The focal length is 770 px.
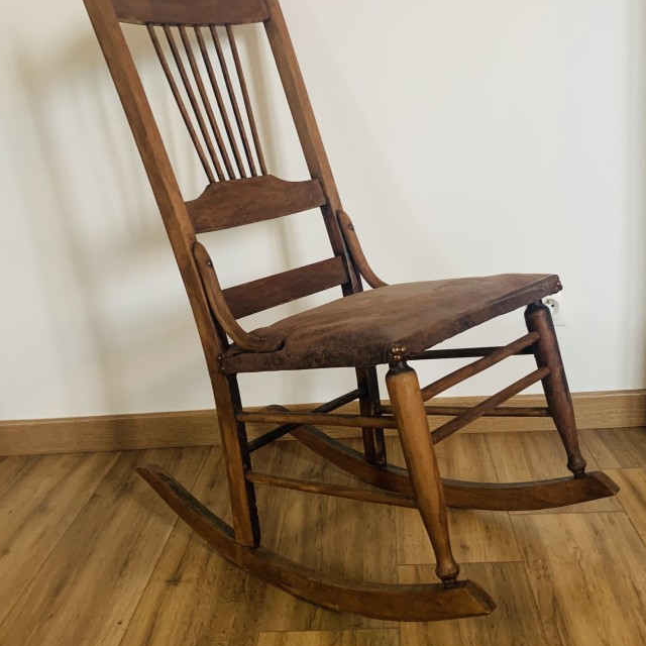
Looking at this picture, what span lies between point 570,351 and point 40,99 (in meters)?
1.13

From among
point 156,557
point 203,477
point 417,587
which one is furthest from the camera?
point 203,477

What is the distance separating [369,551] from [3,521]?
0.68m

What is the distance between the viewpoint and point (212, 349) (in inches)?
42.7

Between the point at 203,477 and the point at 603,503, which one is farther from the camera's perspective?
the point at 203,477

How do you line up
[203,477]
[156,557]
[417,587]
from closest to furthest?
[417,587], [156,557], [203,477]

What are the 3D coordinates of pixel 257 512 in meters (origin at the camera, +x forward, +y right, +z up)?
(1.28, -0.11, -0.31)

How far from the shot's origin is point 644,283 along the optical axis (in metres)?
1.45

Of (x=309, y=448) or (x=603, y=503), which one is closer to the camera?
(x=603, y=503)

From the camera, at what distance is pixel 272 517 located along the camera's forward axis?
130 centimetres

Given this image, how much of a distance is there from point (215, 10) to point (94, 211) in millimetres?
503

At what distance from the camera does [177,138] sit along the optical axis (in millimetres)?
1448

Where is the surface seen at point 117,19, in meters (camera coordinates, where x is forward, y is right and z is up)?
(1.08, -0.29, 0.43)

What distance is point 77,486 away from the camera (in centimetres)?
150

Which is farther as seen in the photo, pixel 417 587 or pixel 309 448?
pixel 309 448

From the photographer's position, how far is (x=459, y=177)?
1439 mm

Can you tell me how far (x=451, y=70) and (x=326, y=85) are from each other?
229 mm

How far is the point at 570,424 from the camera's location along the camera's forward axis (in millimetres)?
1148

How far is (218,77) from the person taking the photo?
1.43 m

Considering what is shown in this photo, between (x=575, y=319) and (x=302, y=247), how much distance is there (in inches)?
21.5

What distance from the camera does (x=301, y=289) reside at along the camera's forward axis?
1.23 m

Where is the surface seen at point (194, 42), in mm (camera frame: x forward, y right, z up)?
(1431, -240, 523)

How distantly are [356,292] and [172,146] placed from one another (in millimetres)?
471
